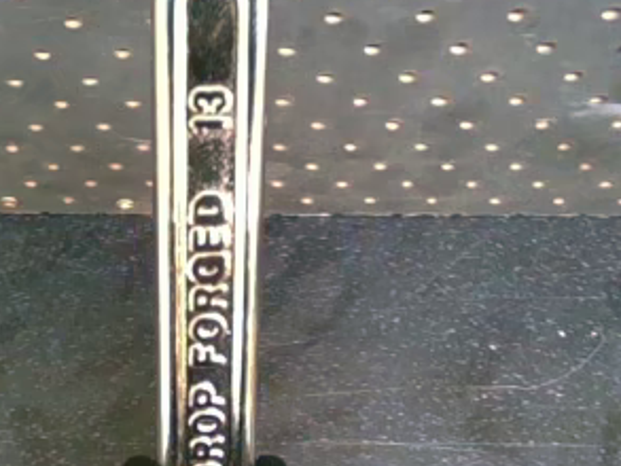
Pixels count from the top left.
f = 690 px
What distance separates the surface at (344, 329) from the camera?
295 millimetres.
Which of the surface at (569, 426) or the surface at (338, 66) is the shorter distance from the camera?
The surface at (338, 66).
What is the direct line distance between the surface at (566, 352) and the surface at (541, 329)?
13 millimetres.
Tell me how far it is between the surface at (458, 293) and the surface at (100, 278).
154 millimetres.
What's the range from the camera to the surface at (458, 293)?
305 millimetres.
please estimate depth for the surface at (566, 352)
299 millimetres.
